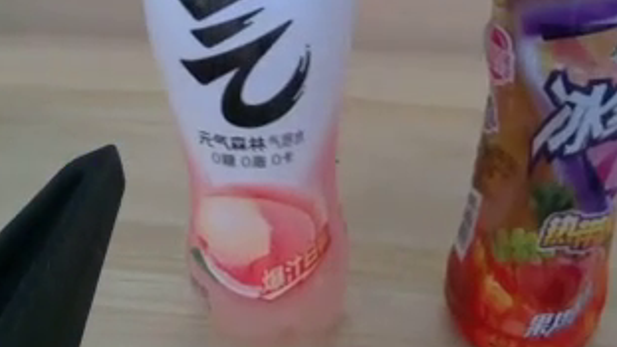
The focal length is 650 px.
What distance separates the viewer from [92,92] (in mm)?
470

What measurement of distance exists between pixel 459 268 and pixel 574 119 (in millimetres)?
92

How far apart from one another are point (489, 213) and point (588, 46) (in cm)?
7.7

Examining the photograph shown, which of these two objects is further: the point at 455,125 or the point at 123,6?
the point at 123,6

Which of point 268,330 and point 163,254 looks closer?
point 268,330

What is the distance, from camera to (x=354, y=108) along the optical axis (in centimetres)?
44.0

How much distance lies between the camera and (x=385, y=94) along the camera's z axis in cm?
45.5

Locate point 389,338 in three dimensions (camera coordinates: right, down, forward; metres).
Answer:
(0.035, 0.070, 0.278)

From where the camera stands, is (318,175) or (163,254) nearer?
(318,175)

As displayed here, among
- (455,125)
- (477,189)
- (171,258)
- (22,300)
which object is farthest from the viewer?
(455,125)

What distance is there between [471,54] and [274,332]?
323 millimetres

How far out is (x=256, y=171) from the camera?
8.52 inches

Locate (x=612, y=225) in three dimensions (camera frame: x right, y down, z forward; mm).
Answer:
(105, 18, 222)

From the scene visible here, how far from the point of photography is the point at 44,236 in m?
0.10

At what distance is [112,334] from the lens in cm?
28.5

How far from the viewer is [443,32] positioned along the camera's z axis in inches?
20.98

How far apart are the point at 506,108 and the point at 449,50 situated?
31.1 centimetres

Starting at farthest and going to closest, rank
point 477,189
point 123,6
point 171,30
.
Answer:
point 123,6, point 477,189, point 171,30

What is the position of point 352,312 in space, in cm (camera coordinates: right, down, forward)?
(2.0, 6.2, 29.0)

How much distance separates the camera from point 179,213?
13.90 inches

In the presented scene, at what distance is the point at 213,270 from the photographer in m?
0.24

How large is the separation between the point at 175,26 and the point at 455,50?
0.36m

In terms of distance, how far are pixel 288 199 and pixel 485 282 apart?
0.275ft
